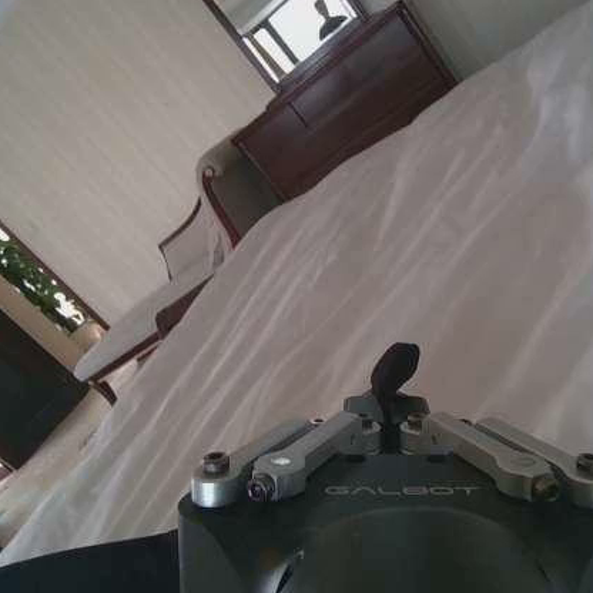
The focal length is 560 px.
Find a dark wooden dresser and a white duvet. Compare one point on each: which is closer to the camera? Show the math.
Dark wooden dresser: pixel (372, 80), depth: about 281.6 cm
White duvet: pixel (588, 230), depth: about 46.1 cm
Compare the depths: 46.1 < 281.6
Answer: white duvet
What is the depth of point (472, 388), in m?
0.408
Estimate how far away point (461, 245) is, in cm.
58.6
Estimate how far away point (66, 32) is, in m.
3.402
